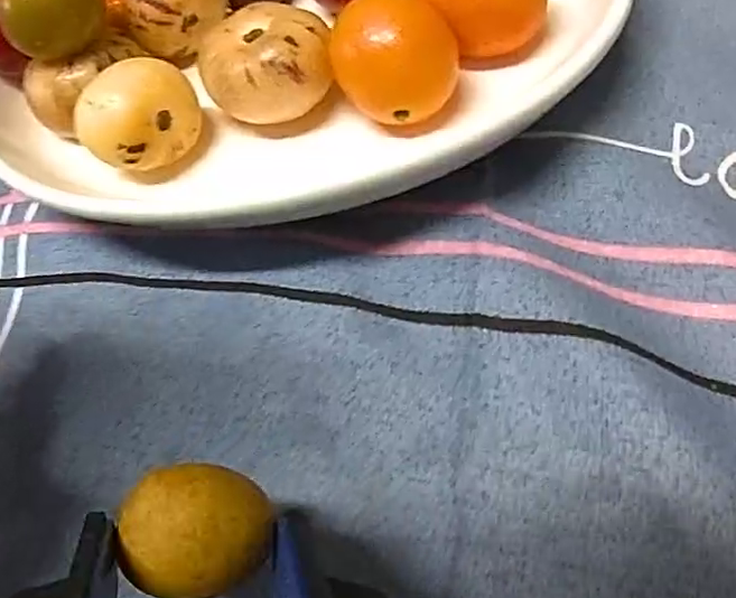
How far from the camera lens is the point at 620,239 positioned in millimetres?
177

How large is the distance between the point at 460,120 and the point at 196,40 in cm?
10.7

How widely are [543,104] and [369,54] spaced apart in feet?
0.165

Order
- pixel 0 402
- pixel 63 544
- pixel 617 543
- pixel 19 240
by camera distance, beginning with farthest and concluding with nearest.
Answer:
1. pixel 19 240
2. pixel 0 402
3. pixel 63 544
4. pixel 617 543

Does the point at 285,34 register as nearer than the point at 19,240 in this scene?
Yes

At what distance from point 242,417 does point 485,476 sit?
0.206ft

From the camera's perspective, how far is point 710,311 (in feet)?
0.521

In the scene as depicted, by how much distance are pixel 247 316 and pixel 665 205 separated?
12.0 centimetres

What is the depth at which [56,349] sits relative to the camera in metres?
0.194

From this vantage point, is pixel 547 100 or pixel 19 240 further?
pixel 19 240

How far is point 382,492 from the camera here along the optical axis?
15.3 centimetres

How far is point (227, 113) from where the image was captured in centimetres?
20.6

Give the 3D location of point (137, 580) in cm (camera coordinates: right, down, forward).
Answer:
(-3.8, 4.8, 10.5)

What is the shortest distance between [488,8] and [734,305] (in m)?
0.107

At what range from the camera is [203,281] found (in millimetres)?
195

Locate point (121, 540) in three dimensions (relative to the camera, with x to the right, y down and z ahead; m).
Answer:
(-0.041, 0.041, 0.106)

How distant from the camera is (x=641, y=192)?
0.181 m

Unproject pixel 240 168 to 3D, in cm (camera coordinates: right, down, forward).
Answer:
(-3.8, -4.1, 20.9)

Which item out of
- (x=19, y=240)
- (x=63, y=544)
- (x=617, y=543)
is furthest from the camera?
(x=19, y=240)

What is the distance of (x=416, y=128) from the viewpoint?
0.662 ft

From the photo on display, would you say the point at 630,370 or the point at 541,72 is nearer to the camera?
the point at 630,370

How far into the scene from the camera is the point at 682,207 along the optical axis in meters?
0.175

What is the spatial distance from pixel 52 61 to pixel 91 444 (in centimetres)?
13.3
